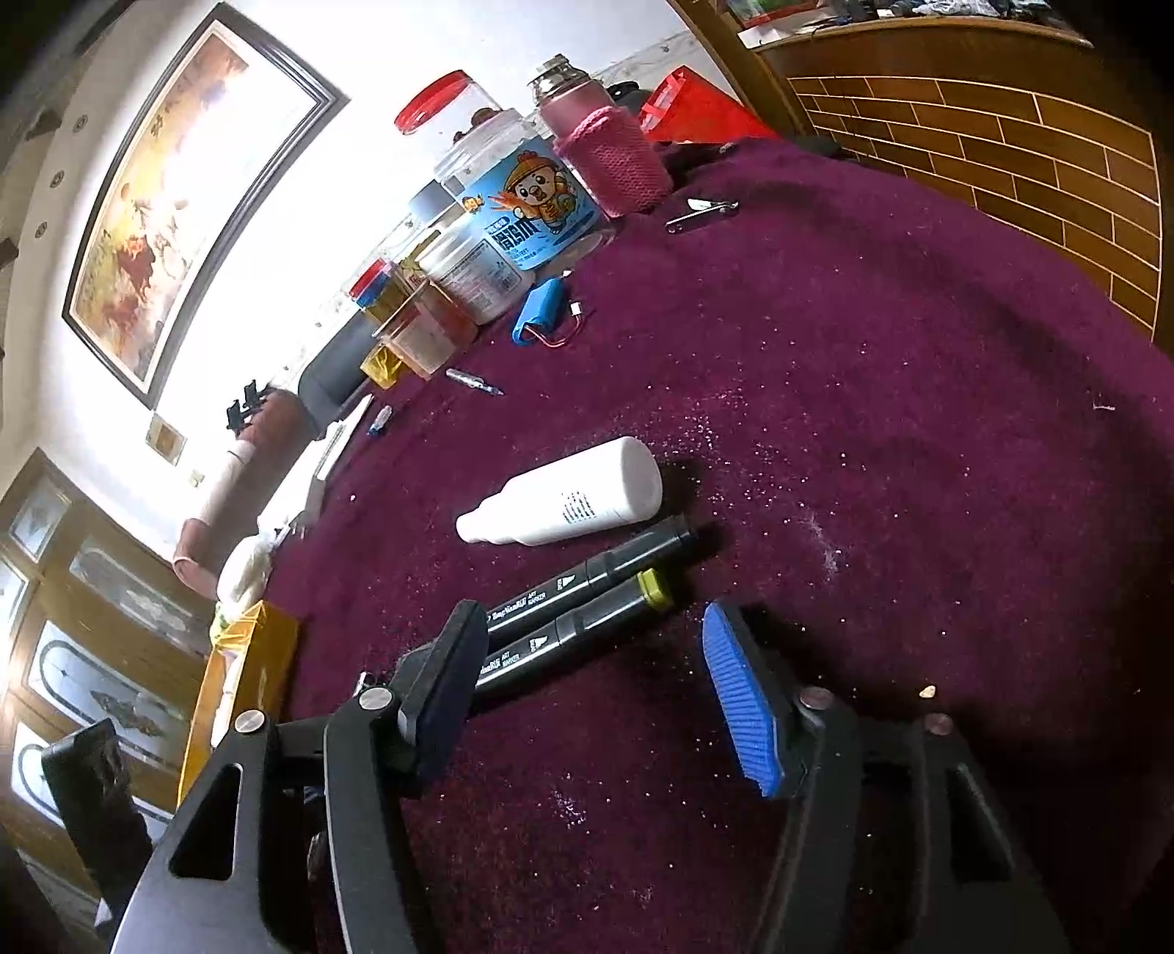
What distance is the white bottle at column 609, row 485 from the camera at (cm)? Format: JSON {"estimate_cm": 14.5}
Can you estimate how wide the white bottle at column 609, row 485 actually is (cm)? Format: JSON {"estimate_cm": 2.8}
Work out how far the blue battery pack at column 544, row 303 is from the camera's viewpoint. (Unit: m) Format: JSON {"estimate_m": 0.321}
